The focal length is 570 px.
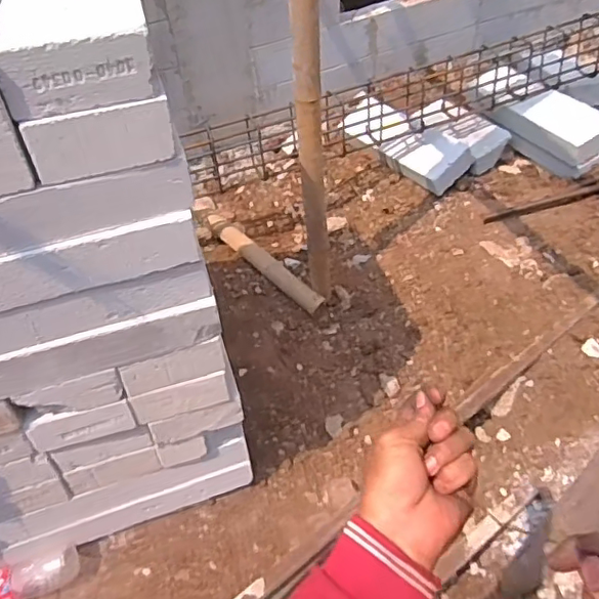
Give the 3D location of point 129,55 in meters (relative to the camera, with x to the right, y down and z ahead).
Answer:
(-0.219, -0.316, 0.701)

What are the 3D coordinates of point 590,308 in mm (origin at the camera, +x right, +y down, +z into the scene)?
(841, 14, 1692)

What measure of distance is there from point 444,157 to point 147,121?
5.193 feet

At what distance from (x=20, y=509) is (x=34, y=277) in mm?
670

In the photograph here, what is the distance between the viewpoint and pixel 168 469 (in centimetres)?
140.8

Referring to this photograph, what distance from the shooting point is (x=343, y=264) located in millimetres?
2176

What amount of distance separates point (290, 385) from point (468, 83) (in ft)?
4.562

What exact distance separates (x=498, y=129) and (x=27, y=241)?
72.83 inches

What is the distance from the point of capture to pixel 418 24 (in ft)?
8.134

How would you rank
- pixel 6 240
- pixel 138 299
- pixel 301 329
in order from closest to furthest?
pixel 6 240 < pixel 138 299 < pixel 301 329

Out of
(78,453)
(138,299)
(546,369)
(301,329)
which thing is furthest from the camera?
(301,329)

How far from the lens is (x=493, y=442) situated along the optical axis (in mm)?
1615

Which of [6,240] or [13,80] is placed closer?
[13,80]

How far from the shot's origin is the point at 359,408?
183.1cm

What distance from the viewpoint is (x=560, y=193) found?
2.050 meters

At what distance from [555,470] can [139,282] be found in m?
1.122

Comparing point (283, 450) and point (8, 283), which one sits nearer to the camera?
point (8, 283)

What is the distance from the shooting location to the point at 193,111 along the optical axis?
2.355 meters

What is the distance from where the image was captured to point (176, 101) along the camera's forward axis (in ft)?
7.575

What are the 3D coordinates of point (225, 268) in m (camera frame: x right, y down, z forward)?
(-0.276, -0.128, 2.137)

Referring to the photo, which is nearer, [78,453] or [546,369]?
[78,453]

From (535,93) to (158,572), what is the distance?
2.069 m

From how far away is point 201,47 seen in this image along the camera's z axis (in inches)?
85.43
